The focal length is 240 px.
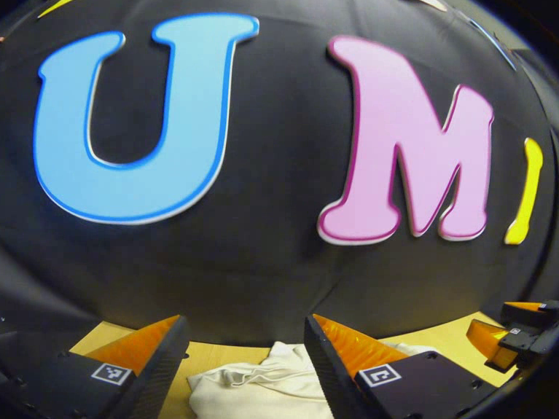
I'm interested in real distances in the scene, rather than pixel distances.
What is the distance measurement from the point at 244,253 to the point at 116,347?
0.759 feet

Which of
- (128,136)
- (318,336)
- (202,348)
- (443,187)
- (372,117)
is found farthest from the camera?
(202,348)

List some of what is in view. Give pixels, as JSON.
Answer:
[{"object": "cream-white garment", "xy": [256, 393]}]

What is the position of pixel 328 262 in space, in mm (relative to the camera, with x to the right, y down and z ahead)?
(71, 84, 318)

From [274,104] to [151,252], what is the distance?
0.898 feet

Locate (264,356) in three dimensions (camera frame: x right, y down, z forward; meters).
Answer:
(-0.019, 0.348, 0.396)

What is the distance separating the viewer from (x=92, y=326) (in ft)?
1.162

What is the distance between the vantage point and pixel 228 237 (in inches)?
11.38

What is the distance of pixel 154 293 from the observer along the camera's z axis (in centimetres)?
31.8

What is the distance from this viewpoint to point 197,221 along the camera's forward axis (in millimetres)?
277

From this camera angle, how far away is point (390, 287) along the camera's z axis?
13.81 inches

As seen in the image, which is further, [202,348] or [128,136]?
[202,348]

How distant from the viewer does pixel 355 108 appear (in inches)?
10.08

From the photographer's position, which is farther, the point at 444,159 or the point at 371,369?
the point at 444,159

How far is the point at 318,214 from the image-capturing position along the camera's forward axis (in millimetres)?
289

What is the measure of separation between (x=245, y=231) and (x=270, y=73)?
22.6 centimetres

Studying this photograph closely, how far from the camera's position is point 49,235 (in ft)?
0.816

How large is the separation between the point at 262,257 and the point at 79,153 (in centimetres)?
29.8
